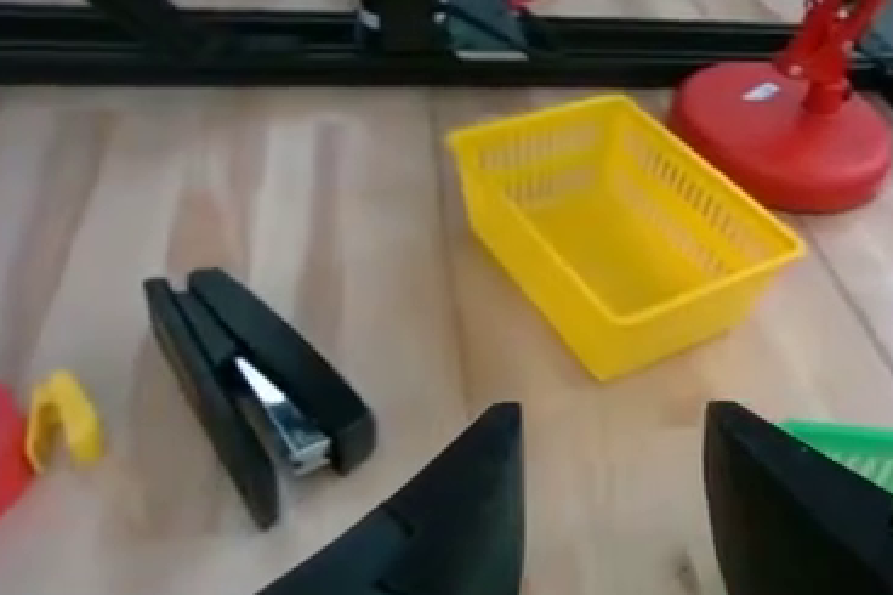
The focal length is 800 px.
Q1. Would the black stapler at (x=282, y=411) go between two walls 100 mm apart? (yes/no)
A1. yes

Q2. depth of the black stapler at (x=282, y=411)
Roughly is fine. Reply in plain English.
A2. The camera is separated from the black stapler at (x=282, y=411) by 0.31 m.

